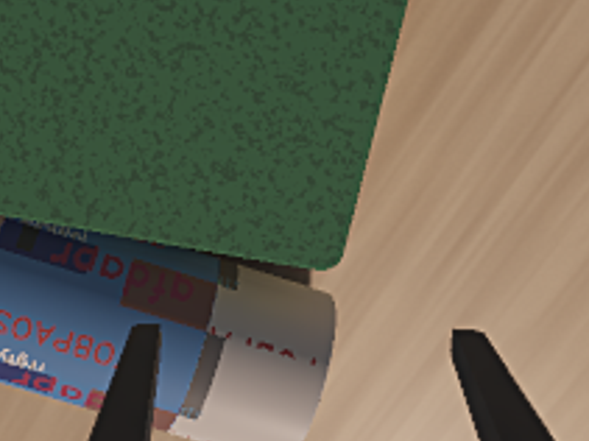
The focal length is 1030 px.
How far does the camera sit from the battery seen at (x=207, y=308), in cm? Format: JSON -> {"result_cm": 17.6}
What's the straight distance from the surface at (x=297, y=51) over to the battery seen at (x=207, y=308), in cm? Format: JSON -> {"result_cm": 4.7}
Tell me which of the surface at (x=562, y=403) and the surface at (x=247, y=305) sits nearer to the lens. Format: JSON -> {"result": "surface at (x=247, y=305)"}
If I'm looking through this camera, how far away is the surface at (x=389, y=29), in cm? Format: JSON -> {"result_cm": 15.8}
